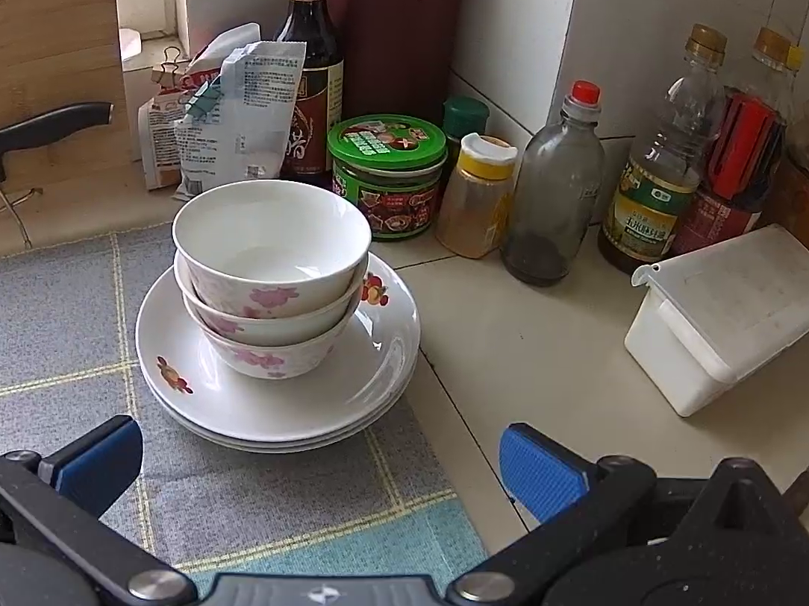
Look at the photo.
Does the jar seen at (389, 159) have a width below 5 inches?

Yes.

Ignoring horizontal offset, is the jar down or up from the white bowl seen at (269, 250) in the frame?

up

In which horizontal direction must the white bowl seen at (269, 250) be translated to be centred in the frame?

right

